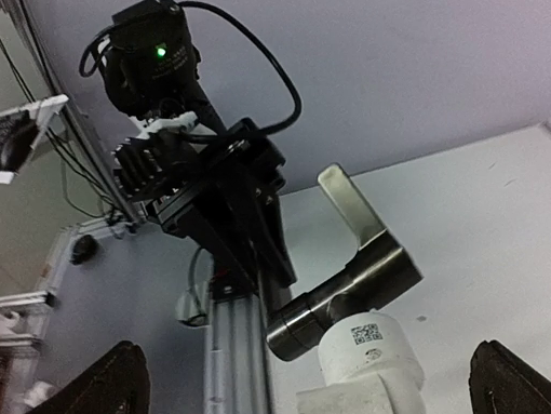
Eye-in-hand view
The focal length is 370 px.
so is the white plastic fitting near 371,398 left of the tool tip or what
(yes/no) no
